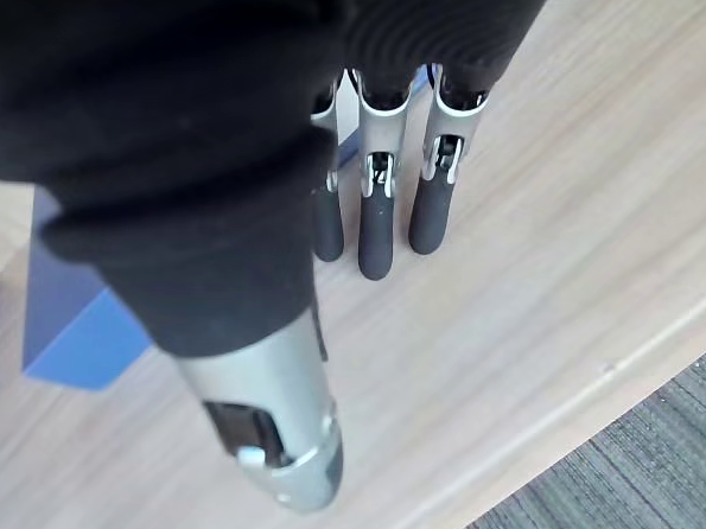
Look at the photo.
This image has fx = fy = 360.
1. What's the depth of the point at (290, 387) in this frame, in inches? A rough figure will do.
around 2 in
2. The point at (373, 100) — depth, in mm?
around 100 mm
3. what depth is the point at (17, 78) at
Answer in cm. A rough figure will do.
around 3 cm
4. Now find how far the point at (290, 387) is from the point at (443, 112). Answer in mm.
around 93 mm
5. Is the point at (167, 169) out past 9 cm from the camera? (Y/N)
N
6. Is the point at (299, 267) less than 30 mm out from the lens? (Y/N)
N
